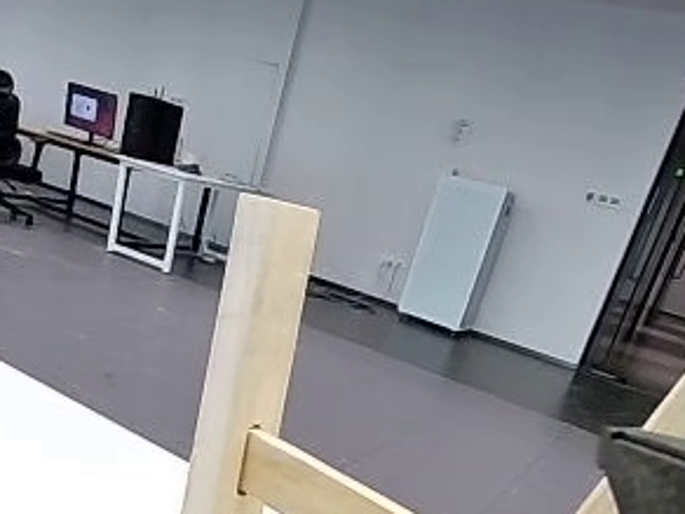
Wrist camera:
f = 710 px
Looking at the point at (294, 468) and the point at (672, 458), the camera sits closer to the point at (672, 458).
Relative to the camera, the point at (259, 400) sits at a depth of 27.6 centimeters.
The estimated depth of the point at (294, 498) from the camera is 26.3 centimeters.
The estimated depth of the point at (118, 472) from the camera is 50.3 centimeters.
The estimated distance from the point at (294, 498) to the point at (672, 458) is 20.2 centimeters.
